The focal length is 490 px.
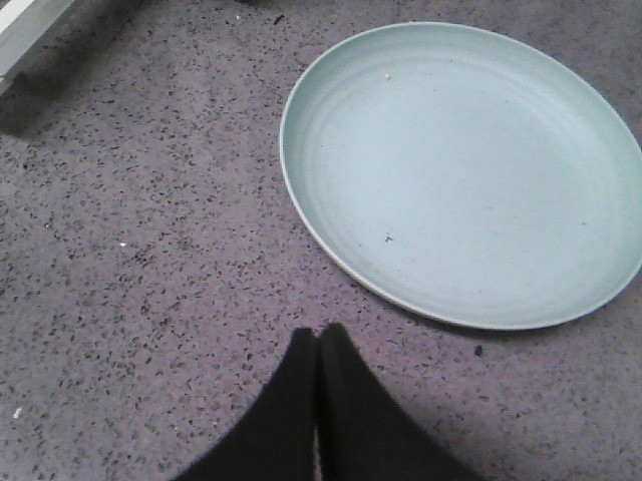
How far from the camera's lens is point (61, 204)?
24.8 cm

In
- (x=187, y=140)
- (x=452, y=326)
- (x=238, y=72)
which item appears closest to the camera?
(x=452, y=326)

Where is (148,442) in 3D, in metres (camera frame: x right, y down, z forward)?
(-0.071, 0.085, 0.199)

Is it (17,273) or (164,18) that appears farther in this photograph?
(164,18)

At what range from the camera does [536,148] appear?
29.7cm

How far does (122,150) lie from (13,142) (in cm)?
5.6

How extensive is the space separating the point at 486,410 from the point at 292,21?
0.268 metres

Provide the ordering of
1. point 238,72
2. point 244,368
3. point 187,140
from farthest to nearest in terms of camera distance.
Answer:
point 238,72 → point 187,140 → point 244,368

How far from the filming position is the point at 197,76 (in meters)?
0.302

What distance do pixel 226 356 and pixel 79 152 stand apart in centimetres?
13.8

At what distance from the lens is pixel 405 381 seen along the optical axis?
8.80 inches

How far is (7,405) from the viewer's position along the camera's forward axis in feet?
0.658

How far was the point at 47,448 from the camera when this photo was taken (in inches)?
7.65

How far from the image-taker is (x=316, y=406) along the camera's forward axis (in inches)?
3.51

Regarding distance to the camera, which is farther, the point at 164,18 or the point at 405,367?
the point at 164,18

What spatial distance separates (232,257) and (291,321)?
44 millimetres

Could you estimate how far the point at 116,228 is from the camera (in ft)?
0.803

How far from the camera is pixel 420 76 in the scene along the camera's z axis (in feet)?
1.034

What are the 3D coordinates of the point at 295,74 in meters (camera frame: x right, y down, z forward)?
(-0.019, -0.099, 0.312)

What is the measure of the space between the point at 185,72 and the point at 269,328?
0.171m

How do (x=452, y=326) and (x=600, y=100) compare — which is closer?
(x=452, y=326)

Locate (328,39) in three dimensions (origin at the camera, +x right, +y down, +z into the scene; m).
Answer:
(0.003, -0.128, 0.332)

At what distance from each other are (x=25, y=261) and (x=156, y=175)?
0.241 feet
